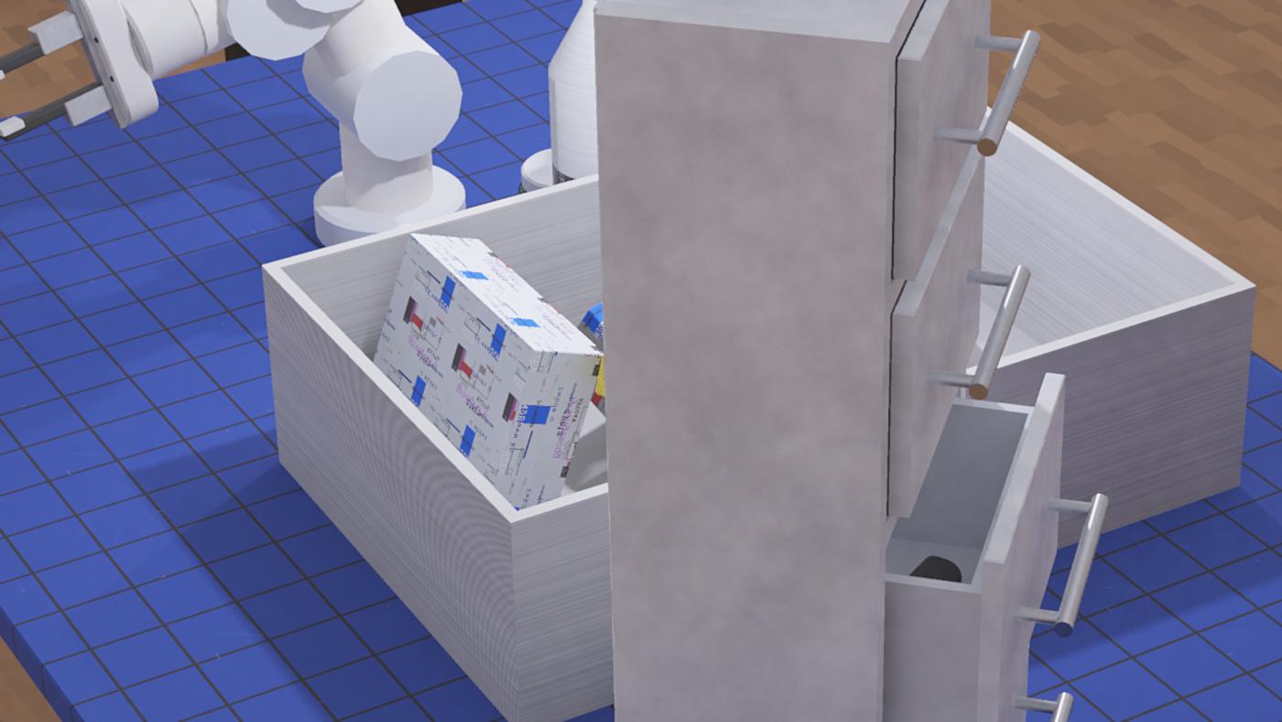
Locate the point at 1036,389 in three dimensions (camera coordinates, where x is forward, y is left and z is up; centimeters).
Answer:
(231.3, -27.5, -2.0)

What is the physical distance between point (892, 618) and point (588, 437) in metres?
0.676

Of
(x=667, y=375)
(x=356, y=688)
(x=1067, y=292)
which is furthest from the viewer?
(x=1067, y=292)

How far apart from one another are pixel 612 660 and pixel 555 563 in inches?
3.92

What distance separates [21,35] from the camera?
4895 mm

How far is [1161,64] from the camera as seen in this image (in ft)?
15.512

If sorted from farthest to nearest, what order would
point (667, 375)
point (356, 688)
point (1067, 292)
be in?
point (1067, 292), point (356, 688), point (667, 375)

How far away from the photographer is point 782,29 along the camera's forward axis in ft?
5.559

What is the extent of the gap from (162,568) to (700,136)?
80.9 centimetres

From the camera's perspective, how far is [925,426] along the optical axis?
73.42 inches

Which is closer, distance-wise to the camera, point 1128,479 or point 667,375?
point 667,375

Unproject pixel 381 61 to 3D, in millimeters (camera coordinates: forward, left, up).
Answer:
(2699, 211, 243)

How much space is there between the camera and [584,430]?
254.4cm

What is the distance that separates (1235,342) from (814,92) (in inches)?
30.60

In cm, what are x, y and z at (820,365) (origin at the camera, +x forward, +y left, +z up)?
(178.5, -9.7, -0.2)

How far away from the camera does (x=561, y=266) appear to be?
255.8 centimetres

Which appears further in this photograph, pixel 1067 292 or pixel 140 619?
pixel 1067 292

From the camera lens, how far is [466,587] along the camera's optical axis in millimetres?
2234

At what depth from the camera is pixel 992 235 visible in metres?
2.661

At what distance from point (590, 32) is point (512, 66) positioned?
1.933ft

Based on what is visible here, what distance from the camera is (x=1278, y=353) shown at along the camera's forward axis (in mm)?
4027

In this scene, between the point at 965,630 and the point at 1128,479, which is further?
the point at 1128,479

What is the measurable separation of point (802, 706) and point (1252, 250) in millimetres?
2470
